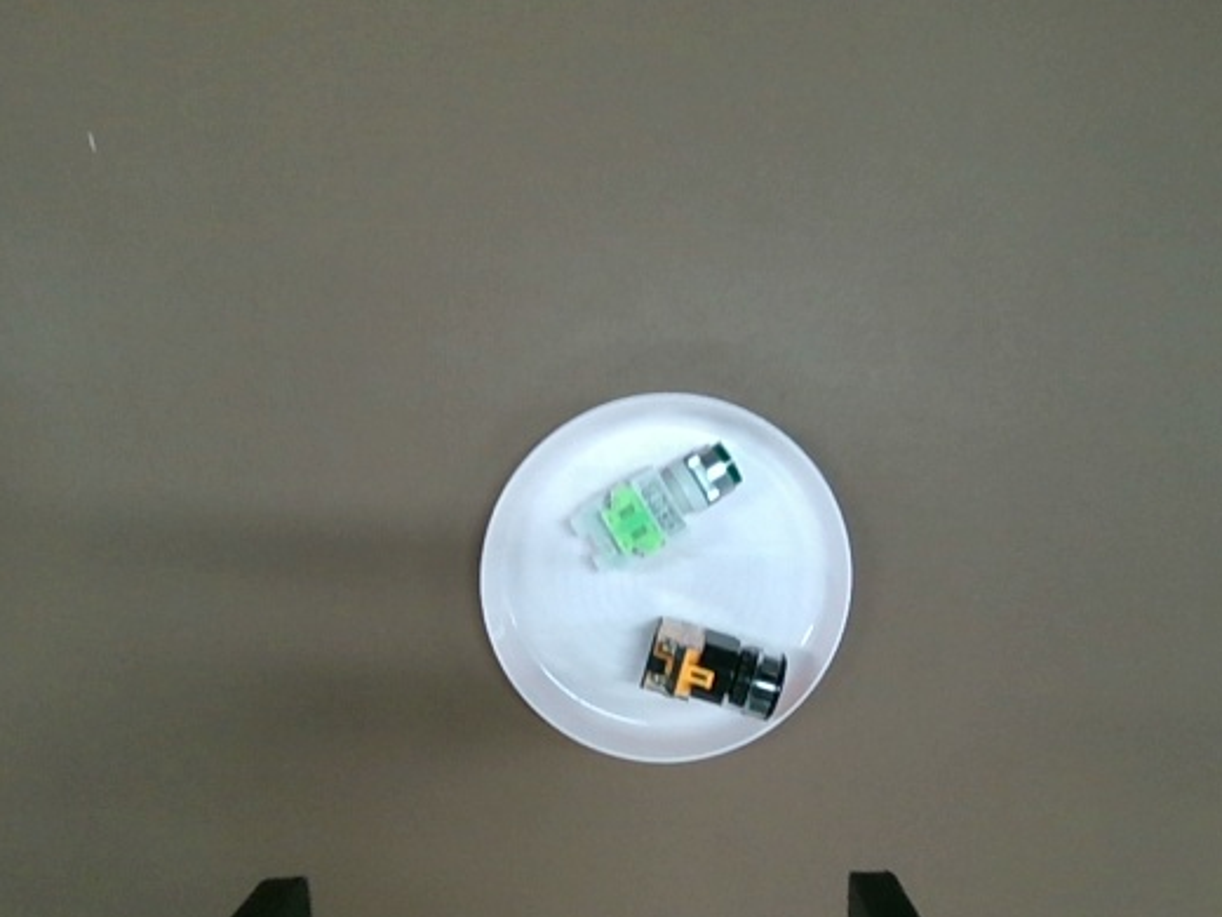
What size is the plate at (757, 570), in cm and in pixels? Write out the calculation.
Actual span: about 18.5 cm
Opposite edges: (480, 577), (851, 577)
Apparent span = 851 - 480 = 371 px
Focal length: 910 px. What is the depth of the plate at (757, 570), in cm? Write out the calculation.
Depth = focal length * actual span / apparent span = 910 * 18.5 / 371 = 45.4 cm
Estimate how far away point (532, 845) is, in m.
0.48
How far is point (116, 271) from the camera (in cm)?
43.5
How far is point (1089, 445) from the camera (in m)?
0.47
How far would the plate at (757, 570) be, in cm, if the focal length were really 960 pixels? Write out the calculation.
Depth = focal length * actual span / apparent span = 960 * 18.5 / 371 = 47.9 cm
